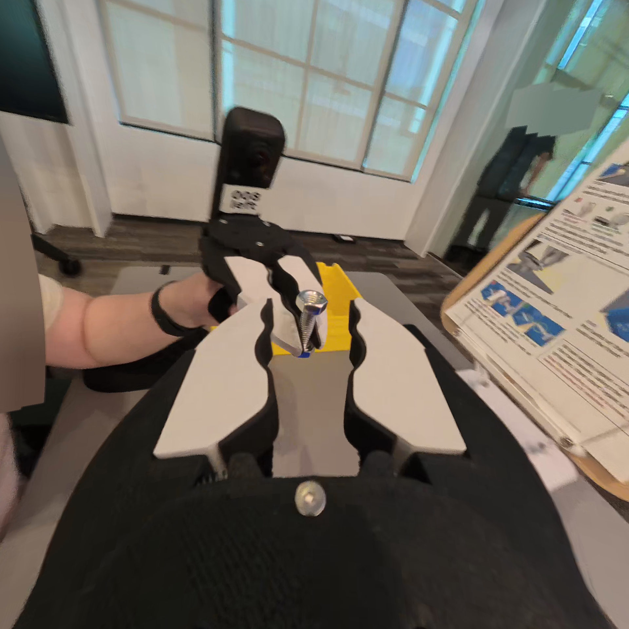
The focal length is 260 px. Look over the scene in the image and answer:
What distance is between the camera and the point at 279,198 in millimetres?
2780

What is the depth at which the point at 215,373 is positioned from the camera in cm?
8.4

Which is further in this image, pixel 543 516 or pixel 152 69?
pixel 152 69

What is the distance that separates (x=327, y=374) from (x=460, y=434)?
44.3 centimetres

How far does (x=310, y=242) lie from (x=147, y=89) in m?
1.815

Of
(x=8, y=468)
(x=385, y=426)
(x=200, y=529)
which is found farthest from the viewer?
(x=8, y=468)

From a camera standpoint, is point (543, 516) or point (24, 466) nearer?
point (543, 516)

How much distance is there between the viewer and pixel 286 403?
43.5 centimetres

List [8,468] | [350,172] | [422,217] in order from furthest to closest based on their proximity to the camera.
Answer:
1. [422,217]
2. [350,172]
3. [8,468]

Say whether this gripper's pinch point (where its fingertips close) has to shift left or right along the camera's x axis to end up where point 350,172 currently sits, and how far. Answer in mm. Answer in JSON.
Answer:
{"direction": "right", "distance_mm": 386}

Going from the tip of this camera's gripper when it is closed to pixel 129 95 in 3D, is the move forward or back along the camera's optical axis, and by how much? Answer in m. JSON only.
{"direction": "forward", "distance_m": 1.891}

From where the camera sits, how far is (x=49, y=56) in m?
0.858

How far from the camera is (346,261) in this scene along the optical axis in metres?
2.754

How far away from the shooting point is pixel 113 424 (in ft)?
1.161

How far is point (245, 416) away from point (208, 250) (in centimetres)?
16.3

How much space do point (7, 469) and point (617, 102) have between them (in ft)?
20.147

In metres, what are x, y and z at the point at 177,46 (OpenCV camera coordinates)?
(-1.020, -2.000, 1.969)

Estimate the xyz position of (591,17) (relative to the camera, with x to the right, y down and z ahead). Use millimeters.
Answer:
(2896, -3105, 2756)

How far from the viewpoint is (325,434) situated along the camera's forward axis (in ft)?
1.327

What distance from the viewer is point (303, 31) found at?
2.142 meters

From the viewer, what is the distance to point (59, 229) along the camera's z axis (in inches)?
82.74

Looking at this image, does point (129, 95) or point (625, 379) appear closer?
point (625, 379)

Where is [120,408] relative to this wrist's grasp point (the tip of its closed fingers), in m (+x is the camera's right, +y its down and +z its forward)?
(-0.272, 0.139, 0.227)

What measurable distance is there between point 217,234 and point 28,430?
502 mm

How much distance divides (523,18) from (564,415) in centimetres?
361.2

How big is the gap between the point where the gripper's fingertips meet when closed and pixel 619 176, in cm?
47.9

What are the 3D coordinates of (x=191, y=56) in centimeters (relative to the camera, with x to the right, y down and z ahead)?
(-94.0, -197.3, 202.1)
